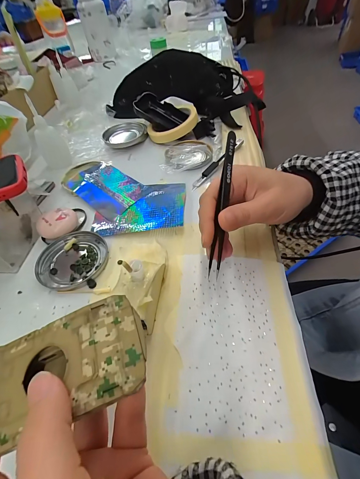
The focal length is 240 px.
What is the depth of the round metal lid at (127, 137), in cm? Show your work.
Edge pixels: (102, 138), (147, 128)
Actual span across the line of sight ≈ 8.9 cm
Span in the image = √((147 - 102)² + (138 - 128)²) = 46 px
Depth = focal length · actual span / span in the image = 240 · 8.9 / 46 = 46.4 cm
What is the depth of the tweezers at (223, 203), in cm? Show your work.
Edge pixels: (228, 132), (209, 275)
Actual span across the line of sight ≈ 12.8 cm
Span in the image = √((228 - 209)² + (275 - 132)²) = 144 px
Depth = focal length · actual span / span in the image = 240 · 12.8 / 144 = 21.3 cm
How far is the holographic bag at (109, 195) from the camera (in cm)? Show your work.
Edge pixels: (74, 167), (128, 208)
Actual span across the line of sight ≈ 10.0 cm
Span in the image = √((128 - 74)² + (208 - 167)²) = 68 px
Depth = focal length · actual span / span in the image = 240 · 10.0 / 68 = 35.3 cm
